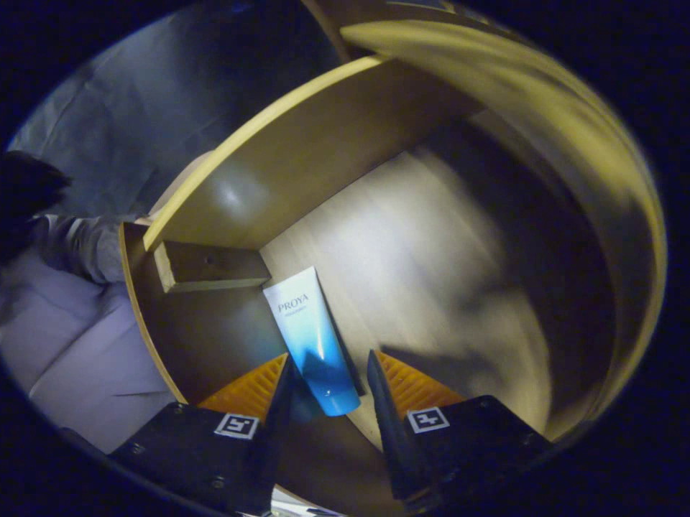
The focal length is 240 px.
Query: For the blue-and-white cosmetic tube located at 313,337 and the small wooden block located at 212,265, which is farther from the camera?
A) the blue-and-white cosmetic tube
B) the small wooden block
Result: A
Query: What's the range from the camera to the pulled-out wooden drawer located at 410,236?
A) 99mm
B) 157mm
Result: B
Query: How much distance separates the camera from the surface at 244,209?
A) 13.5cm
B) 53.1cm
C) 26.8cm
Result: A
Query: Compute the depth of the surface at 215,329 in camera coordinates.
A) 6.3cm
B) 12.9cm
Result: B
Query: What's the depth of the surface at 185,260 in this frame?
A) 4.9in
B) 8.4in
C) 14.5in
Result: A
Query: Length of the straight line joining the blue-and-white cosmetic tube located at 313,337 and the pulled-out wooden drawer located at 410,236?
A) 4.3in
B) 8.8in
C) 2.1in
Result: A
